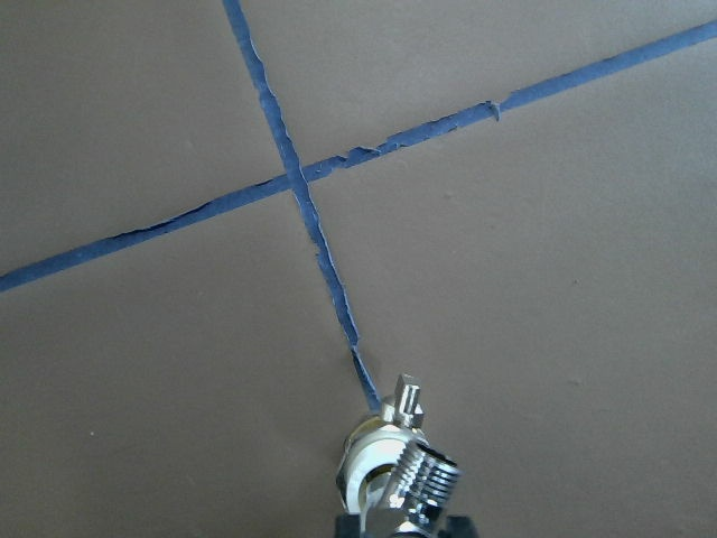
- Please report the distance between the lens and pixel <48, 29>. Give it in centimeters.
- Roughly 32.8 centimeters.
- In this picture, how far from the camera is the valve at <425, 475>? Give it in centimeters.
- It's 15.8 centimeters away.
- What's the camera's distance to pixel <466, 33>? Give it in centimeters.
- Approximately 32.1 centimeters.
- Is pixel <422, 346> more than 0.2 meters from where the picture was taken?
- yep
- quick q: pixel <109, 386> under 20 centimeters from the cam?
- nope
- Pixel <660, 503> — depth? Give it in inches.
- Approximately 10.9 inches.
